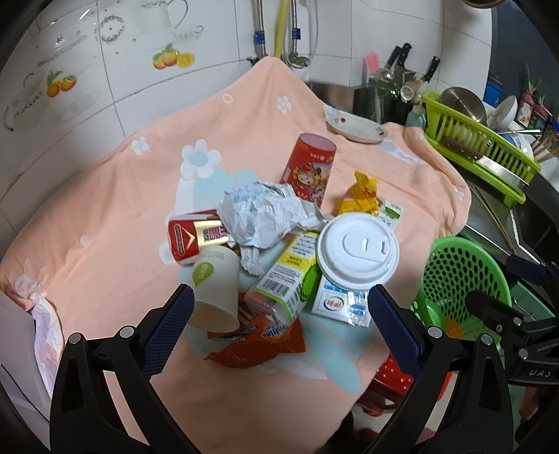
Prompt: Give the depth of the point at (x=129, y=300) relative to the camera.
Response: around 25.1 centimetres

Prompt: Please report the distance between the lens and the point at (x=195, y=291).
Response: around 18.4 centimetres

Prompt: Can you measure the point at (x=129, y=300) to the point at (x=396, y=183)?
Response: around 52.6 centimetres

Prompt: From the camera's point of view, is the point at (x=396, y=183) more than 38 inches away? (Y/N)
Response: N

